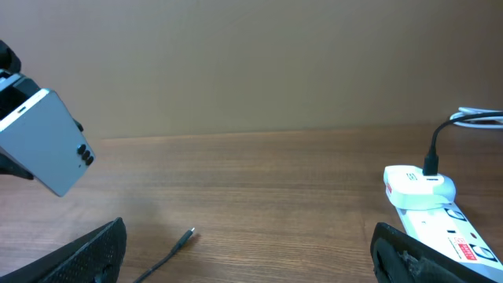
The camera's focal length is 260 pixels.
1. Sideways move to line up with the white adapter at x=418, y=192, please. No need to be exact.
0.20m to the right to line up with the white adapter at x=418, y=192.
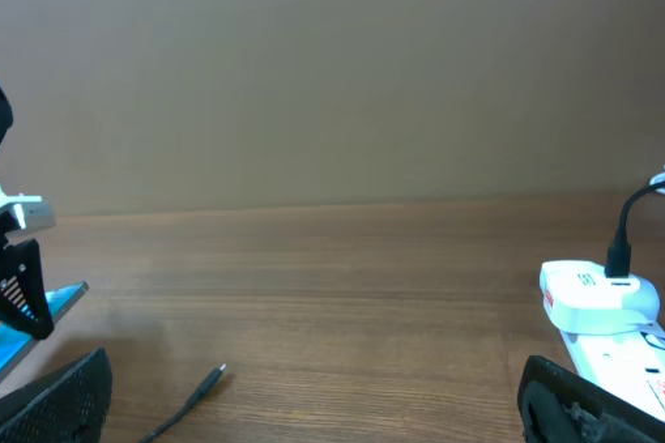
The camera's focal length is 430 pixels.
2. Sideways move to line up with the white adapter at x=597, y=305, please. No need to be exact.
0.20m to the right to line up with the white adapter at x=597, y=305.
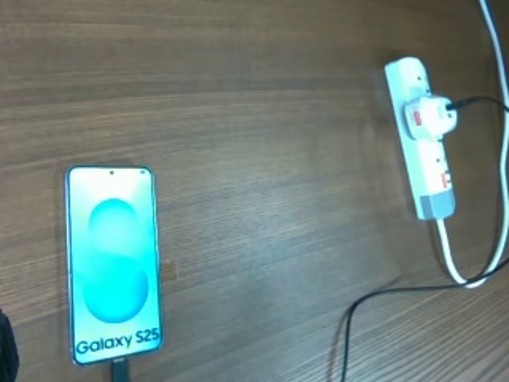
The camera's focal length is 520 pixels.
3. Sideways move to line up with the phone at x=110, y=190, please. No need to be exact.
0.13m to the left to line up with the phone at x=110, y=190.
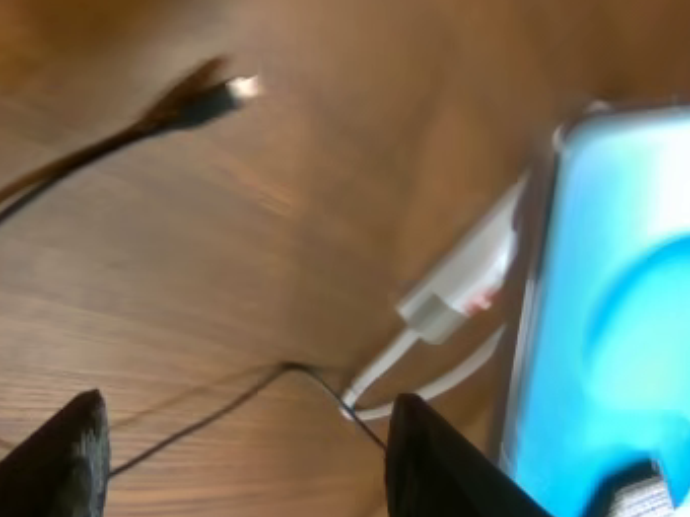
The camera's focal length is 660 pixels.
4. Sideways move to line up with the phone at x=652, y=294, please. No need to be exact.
0.08m to the right to line up with the phone at x=652, y=294.
